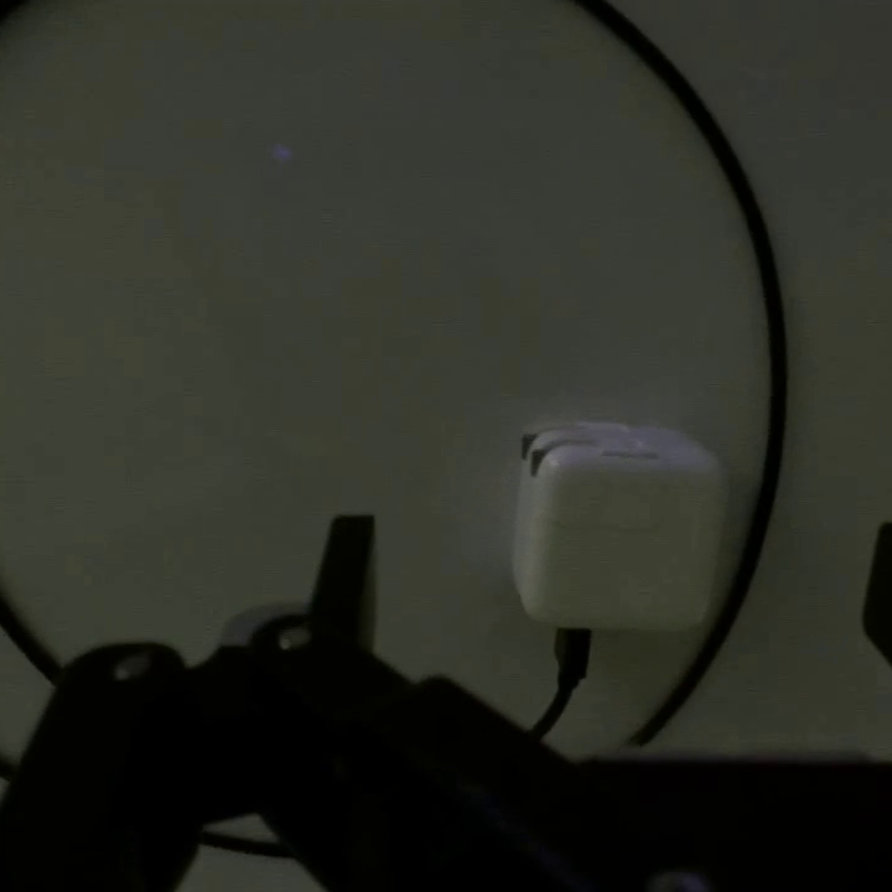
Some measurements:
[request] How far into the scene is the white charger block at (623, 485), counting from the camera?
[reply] about 0.224 m
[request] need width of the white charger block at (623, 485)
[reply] about 0.052 m
